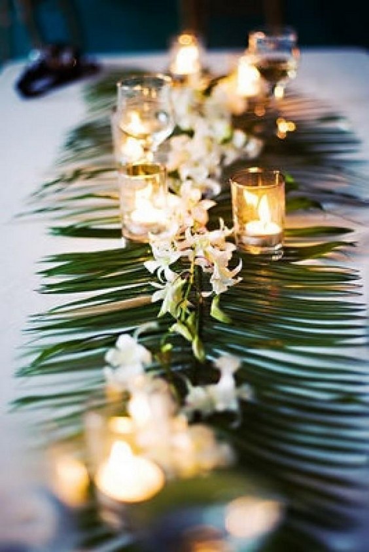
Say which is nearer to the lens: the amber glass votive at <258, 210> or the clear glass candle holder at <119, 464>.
Pretty sure it's the clear glass candle holder.
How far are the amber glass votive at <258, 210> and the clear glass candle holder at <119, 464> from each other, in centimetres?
32.7 centimetres
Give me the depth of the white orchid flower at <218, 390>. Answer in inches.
It's roughly 34.6 inches from the lens.
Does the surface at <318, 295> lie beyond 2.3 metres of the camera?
No.
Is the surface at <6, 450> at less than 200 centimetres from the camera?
Yes.
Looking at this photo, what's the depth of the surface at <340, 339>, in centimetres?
The depth is 96.2 centimetres.
